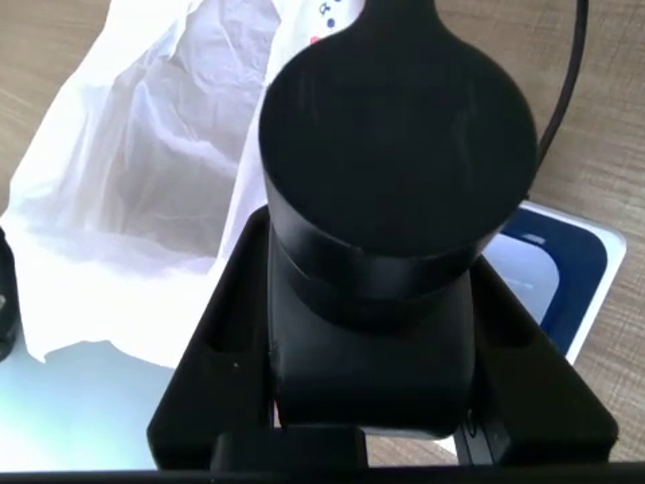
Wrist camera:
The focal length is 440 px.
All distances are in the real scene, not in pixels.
Distance (point [633, 437], point [225, 47]): 13.5in.
point [133, 45] vs point [567, 63] farther: Point [133, 45].
direct distance point [133, 45]–point [59, 184]: 5.1in.
